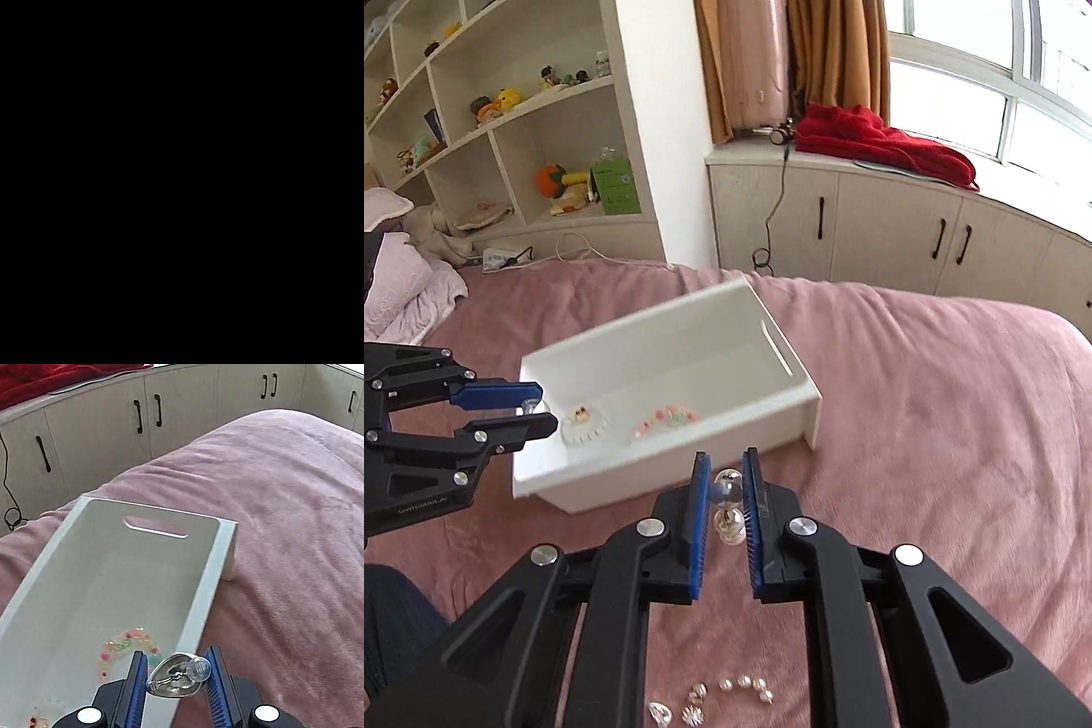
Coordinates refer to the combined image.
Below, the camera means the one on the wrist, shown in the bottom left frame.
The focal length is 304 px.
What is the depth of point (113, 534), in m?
0.373
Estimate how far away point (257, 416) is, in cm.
64.4
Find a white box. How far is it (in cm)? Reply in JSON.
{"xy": [203, 598], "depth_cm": 25.0}
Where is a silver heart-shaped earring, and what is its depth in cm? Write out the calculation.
Location: (174, 682)
Opposite edges: (178, 652), (178, 698)
Apparent size = 698 - 652 = 46 px
Actual size: about 1.9 cm
Depth = focal length * actual size / apparent size = 304 * 1.9 / 46 = 12.6 cm
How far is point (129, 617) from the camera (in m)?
0.356
